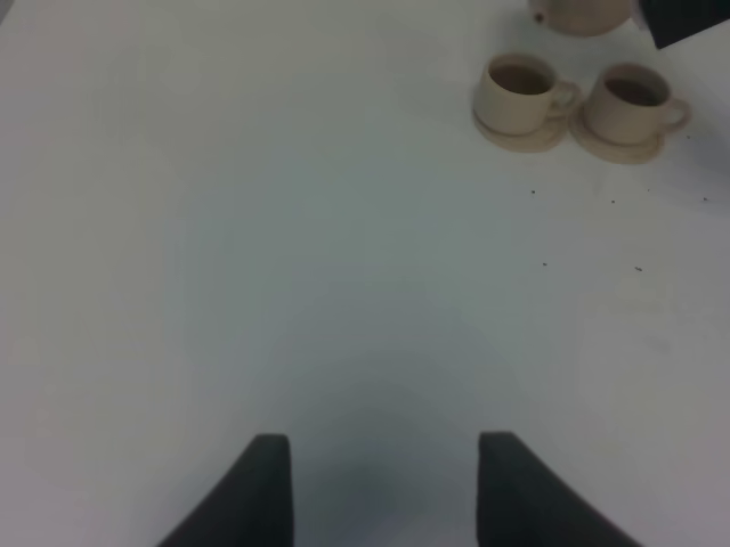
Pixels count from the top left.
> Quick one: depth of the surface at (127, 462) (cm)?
The surface at (127, 462) lies at roughly 25.0cm from the camera.
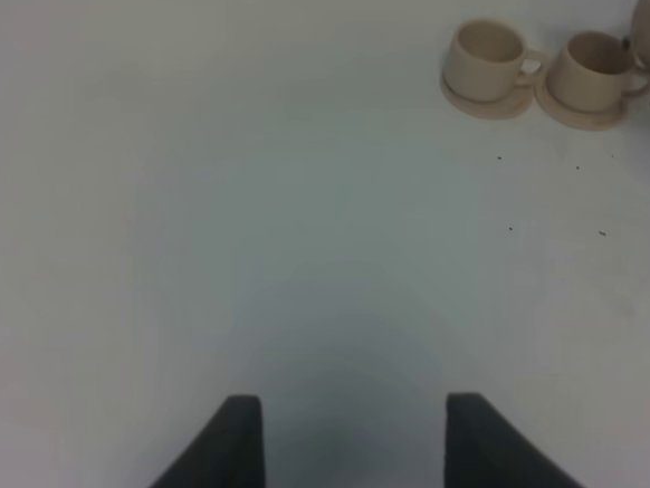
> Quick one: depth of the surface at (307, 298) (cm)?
The surface at (307, 298) lies at roughly 28.6cm from the camera.
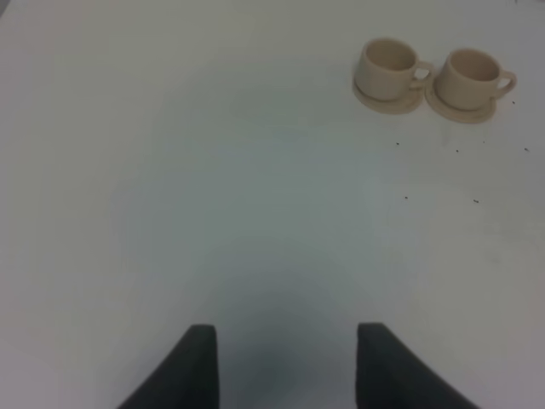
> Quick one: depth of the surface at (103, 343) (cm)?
The surface at (103, 343) lies at roughly 25.0cm from the camera.
